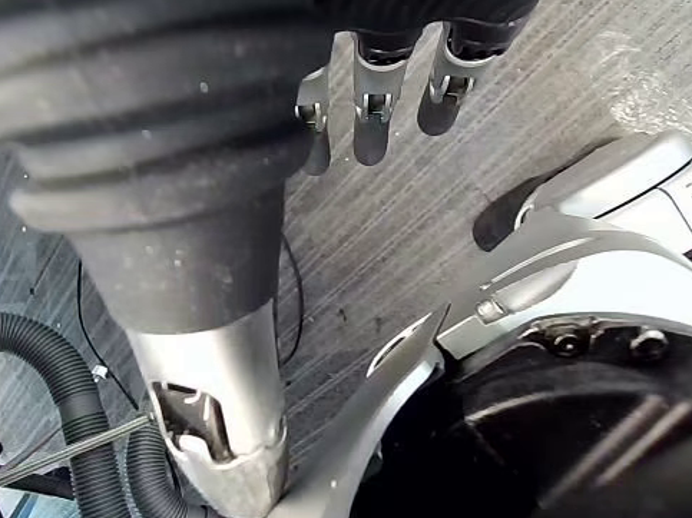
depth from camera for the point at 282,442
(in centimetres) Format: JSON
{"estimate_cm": 7.4}

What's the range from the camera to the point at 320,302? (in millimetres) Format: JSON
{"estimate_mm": 718}

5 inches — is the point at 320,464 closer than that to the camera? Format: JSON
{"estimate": true}

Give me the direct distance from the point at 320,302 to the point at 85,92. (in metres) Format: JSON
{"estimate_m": 0.679}

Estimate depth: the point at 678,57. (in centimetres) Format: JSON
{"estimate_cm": 54.6}

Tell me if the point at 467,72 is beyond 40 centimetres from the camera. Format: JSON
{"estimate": false}

